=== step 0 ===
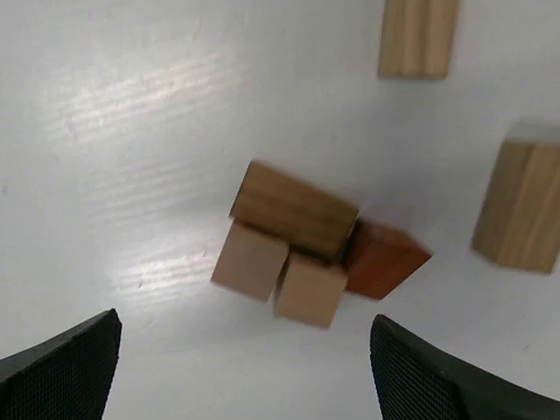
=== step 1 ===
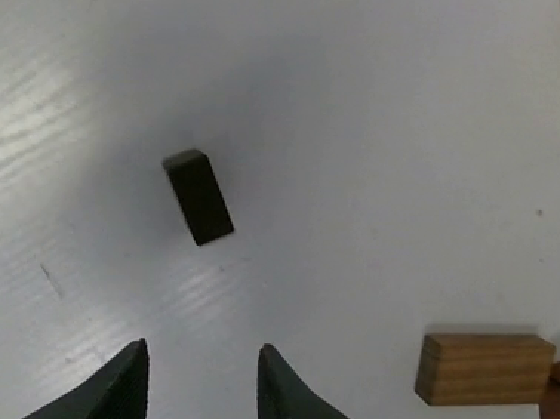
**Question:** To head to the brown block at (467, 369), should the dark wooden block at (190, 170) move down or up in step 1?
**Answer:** Down

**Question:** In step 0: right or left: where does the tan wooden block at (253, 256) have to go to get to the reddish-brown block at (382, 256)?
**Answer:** Right

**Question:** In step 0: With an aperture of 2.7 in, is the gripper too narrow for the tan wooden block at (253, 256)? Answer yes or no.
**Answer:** No

